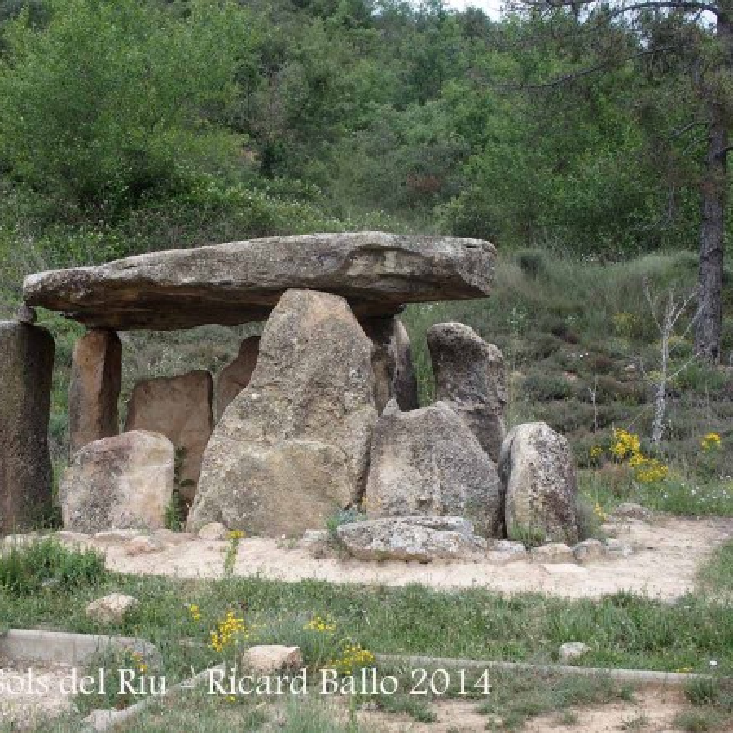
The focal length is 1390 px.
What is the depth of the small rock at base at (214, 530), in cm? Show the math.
Opposite edges: (197, 532), (228, 531)
Actual size: about 20.4 cm
Apparent size = sqrt((228 - 197)^2 + (532 - 531)^2) = 31 px
Depth = focal length * actual size / apparent size = 1390 * 20.4 / 31 = 914.7 cm
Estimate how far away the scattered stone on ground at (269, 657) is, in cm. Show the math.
Opposite edges: (241, 660), (303, 658)
Actual size: about 25.6 cm
Apparent size = sqrt((303 - 241)^2 + (660 - 658)^2) = 62 px
Depth = focal length * actual size / apparent size = 1390 * 25.6 / 62 = 573.9 cm
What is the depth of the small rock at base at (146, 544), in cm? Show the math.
Opposite edges: (125, 549), (162, 544)
Actual size: about 23.4 cm
Apparent size = sqrt((162 - 125)^2 + (549 - 544)^2) = 37 px
Depth = focal length * actual size / apparent size = 1390 * 23.4 / 37 = 879.1 cm
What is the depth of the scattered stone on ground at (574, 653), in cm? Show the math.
Opposite edges: (559, 660), (589, 647)
Actual size: about 14.6 cm
Apparent size = sqrt((589 - 559)^2 + (660 - 647)^2) = 33 px
Depth = focal length * actual size / apparent size = 1390 * 14.6 / 33 = 615.0 cm
